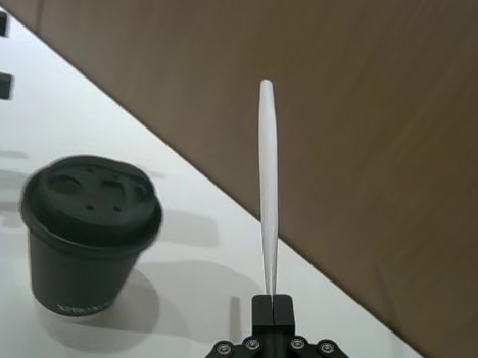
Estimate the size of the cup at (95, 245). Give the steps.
True size ≈ 11.1 cm
Edge pixels: (83, 156), (104, 308)
Size in pixels = √((104 - 83)² + (308 - 156)²) = 153 px
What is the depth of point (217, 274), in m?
0.39
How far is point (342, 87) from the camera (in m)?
0.39
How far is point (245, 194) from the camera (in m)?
0.49
